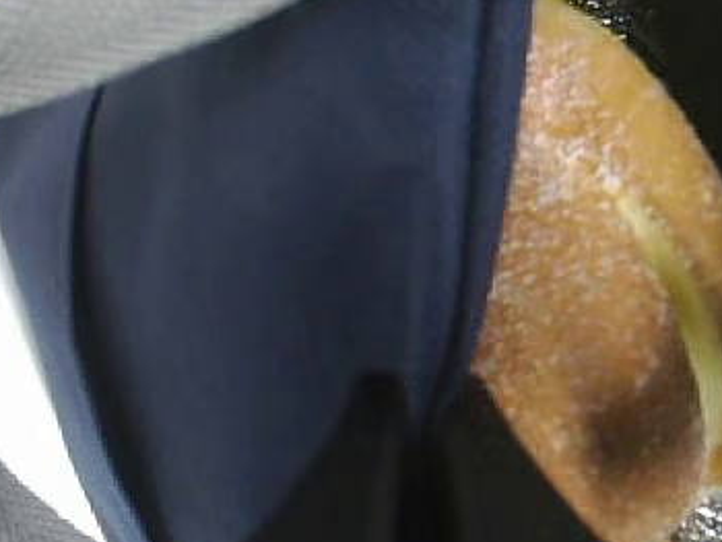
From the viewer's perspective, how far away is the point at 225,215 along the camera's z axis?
138mm

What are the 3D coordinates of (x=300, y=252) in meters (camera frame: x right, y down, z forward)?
(-0.008, -0.002, 0.127)

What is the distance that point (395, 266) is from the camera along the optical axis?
4.57 inches

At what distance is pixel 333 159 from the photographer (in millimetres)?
122

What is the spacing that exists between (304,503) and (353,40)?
0.056 metres

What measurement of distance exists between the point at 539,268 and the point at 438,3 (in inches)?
1.66

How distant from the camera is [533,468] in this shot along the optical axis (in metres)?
0.096

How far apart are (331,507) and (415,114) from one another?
0.046m

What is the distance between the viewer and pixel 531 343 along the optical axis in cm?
13.5

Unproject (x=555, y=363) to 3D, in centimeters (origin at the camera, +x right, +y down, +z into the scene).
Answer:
(2.6, 1.2, 13.6)

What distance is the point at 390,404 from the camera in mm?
110

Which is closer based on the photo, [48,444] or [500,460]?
[500,460]

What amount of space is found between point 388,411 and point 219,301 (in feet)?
0.134

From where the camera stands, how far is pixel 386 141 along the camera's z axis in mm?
116

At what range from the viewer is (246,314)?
0.136m

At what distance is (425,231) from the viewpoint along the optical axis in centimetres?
11.3

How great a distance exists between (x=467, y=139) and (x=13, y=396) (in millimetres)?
216

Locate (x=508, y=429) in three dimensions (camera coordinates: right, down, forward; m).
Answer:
(0.015, 0.016, 0.105)

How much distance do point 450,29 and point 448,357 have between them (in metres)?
0.036
